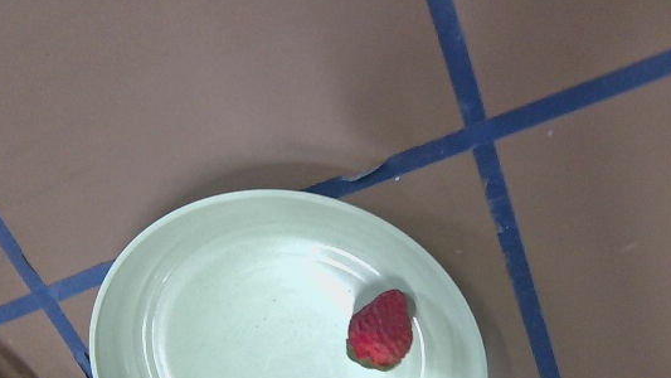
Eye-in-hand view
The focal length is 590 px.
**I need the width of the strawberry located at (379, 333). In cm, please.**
2.9 cm

